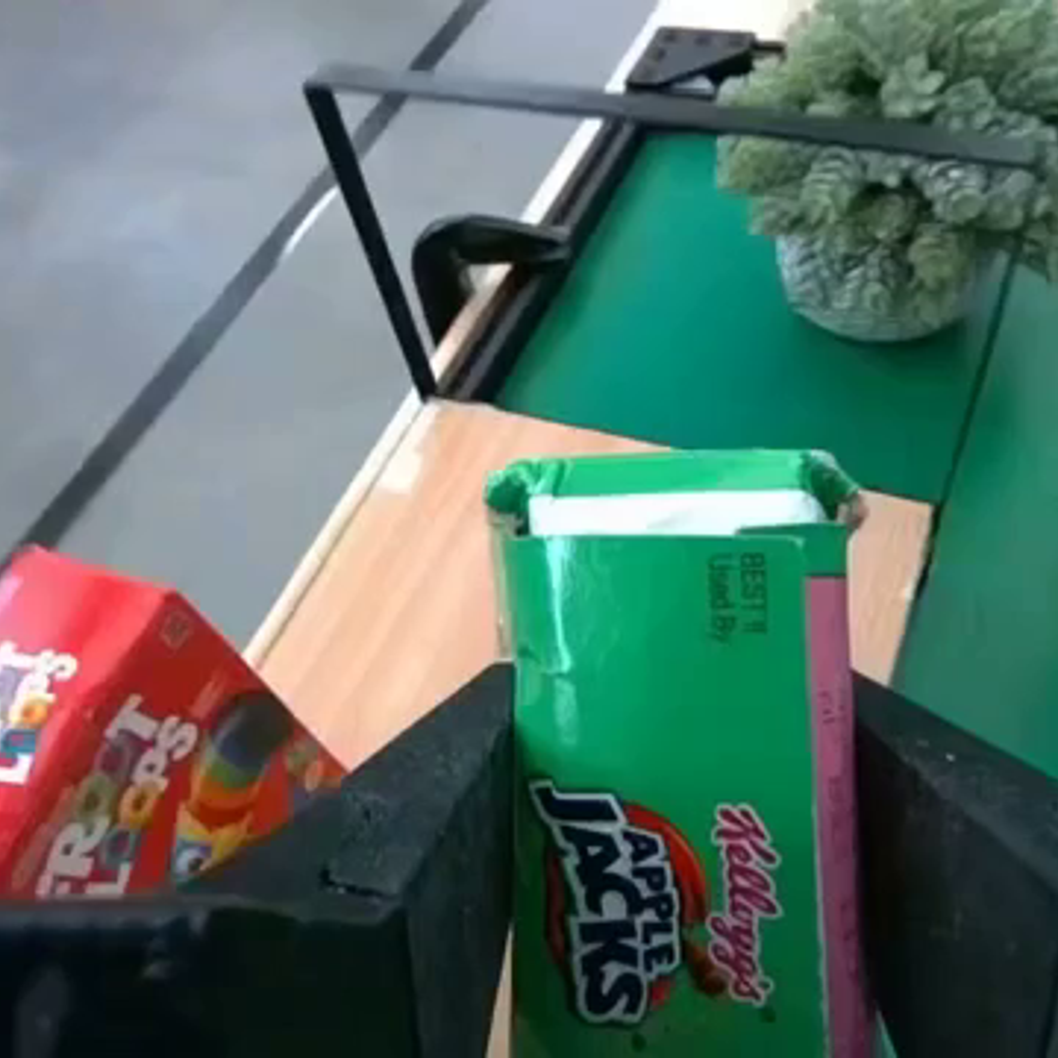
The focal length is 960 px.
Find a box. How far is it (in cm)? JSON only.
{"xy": [671, 553], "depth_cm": 8.1}
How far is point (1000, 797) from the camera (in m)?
0.072
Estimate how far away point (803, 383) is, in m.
0.414
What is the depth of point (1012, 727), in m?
0.317
